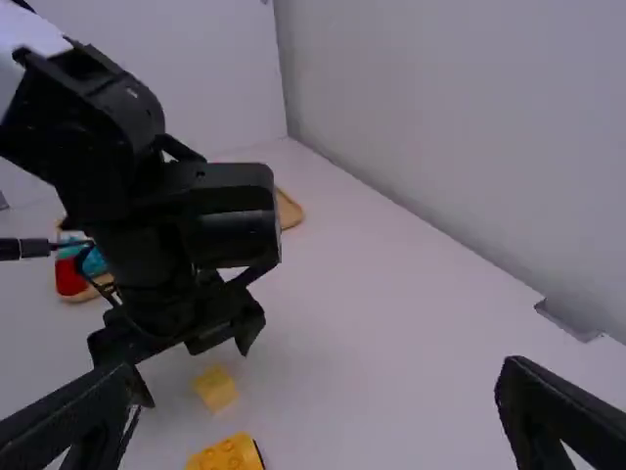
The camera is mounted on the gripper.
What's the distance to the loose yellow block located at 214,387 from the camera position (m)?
Approx. 0.370 metres
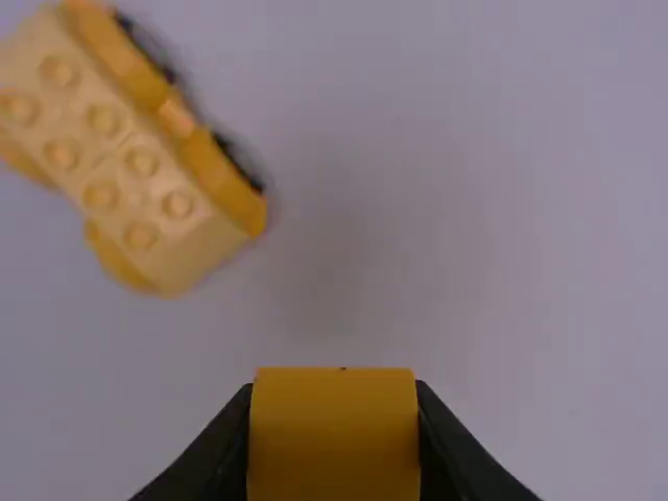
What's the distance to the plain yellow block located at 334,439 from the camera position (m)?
Approx. 0.077 metres
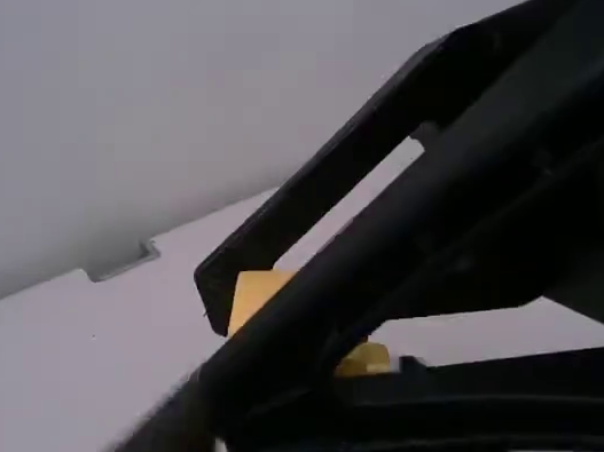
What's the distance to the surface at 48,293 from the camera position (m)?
Approx. 0.393 metres
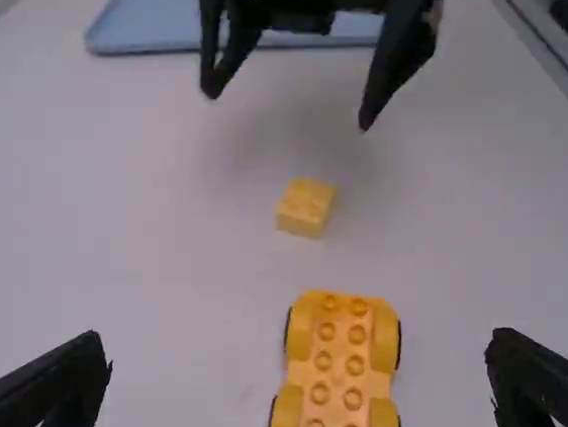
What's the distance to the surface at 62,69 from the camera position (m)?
Approx. 0.450 metres
